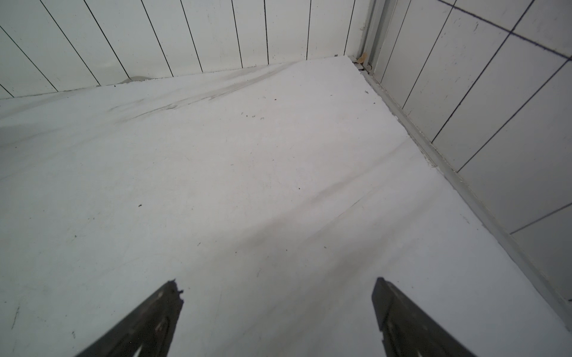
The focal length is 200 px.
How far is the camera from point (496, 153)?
0.221 meters

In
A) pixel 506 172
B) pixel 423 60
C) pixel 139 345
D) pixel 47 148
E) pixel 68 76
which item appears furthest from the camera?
pixel 68 76

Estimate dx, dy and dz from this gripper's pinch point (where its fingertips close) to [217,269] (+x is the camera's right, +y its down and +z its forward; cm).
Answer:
(-5.0, 1.8, 6.7)

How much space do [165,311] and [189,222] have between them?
0.361 feet

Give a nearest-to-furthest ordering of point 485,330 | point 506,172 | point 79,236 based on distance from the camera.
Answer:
point 485,330 < point 79,236 < point 506,172

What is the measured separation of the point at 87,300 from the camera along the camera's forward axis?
0.497 feet

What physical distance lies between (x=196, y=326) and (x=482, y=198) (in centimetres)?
32.0

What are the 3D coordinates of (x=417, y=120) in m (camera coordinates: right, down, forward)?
(0.216, -0.085, 0.312)

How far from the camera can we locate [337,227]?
7.09 inches

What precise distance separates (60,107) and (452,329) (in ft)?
1.764

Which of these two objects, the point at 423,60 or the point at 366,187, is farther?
the point at 423,60

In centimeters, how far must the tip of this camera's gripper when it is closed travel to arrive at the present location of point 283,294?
6.3

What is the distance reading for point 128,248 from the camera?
174 millimetres

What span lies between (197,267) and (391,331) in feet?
0.454

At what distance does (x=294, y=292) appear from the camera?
151 mm

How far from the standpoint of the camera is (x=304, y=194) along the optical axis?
0.201 m

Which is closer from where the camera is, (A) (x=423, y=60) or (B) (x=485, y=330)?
(B) (x=485, y=330)

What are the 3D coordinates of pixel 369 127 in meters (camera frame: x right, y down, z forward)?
(0.118, -0.063, 0.262)

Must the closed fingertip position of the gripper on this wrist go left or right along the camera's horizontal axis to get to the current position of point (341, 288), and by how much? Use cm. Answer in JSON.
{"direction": "right", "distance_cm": 4.7}

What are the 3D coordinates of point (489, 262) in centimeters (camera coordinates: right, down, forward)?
(16.9, 6.3, 16.0)

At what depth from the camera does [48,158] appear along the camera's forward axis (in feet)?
0.803

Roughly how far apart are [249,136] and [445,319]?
0.239m

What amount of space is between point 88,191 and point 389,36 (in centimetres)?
48.3

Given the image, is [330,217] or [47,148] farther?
[47,148]

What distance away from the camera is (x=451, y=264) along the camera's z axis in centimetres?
16.0

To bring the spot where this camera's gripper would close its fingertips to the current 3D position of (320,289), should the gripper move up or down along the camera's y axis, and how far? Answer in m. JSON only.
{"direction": "down", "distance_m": 0.027}

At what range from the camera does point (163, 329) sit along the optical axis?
0.083 meters
